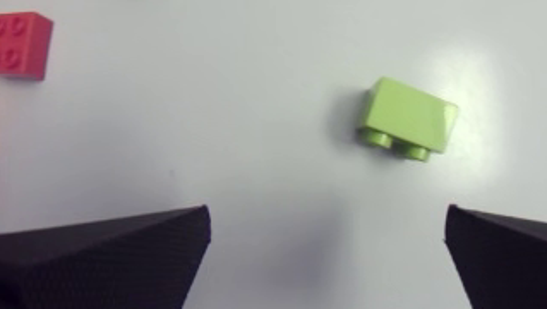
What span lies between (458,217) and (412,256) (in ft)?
0.254

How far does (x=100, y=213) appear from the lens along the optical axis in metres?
0.177

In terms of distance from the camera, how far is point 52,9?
0.177m

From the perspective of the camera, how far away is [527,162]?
16.0 cm

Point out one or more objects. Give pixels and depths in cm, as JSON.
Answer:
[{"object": "lime brick", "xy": [408, 117], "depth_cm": 13.3}]

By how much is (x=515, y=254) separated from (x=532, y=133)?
12.5 cm

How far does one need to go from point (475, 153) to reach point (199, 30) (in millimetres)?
139

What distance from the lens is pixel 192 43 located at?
17.1 cm

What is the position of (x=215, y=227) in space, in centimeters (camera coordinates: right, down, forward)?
(-2.6, 3.3, 17.2)

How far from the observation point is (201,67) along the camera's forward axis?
171 millimetres

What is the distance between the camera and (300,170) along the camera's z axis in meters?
0.168

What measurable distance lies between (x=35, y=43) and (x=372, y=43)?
0.548 feet

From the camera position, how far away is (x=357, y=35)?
165 millimetres

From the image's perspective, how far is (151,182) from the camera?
0.174 metres

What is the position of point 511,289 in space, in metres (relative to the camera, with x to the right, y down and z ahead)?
(0.047, 0.029, 0.066)
